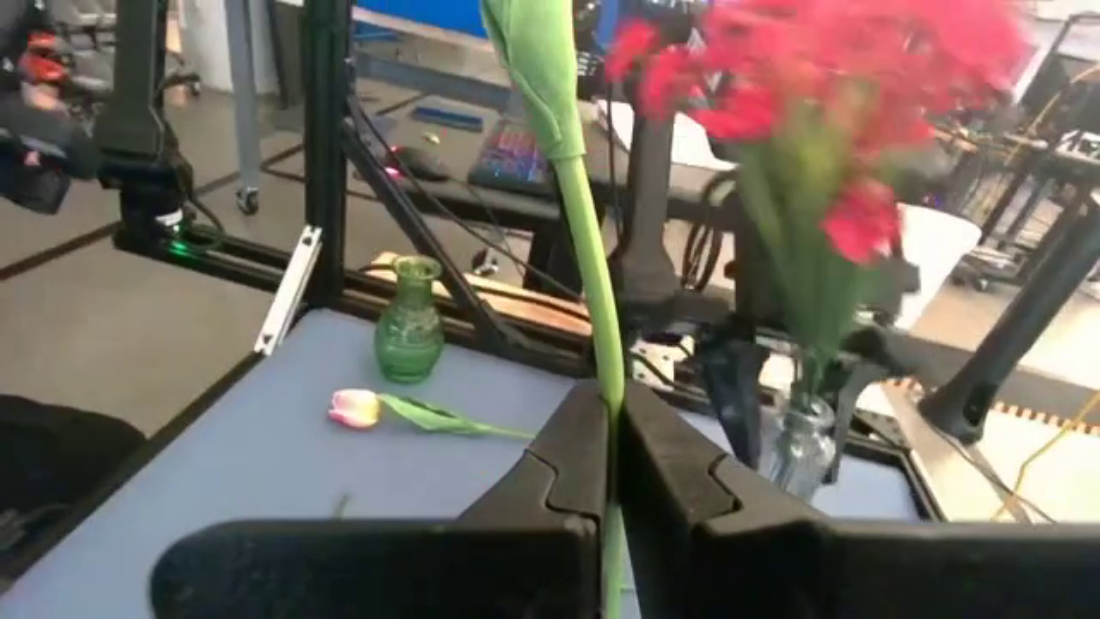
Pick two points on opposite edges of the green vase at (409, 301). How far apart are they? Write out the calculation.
True size ~ 13.7 cm
Endpoints: (409, 257), (409, 382)
Size in the image = 382 - 257 = 125 px
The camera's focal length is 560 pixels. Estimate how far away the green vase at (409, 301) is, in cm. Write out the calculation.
Depth = focal length * true size / size in the image = 560 * 13.7 / 125 = 61.4 cm
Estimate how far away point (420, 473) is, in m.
0.508
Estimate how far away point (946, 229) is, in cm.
270.8
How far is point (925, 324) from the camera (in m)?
3.033
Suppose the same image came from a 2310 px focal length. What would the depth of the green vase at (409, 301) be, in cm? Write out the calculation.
Depth = focal length * true size / size in the image = 2310 * 13.7 / 125 = 253.2 cm
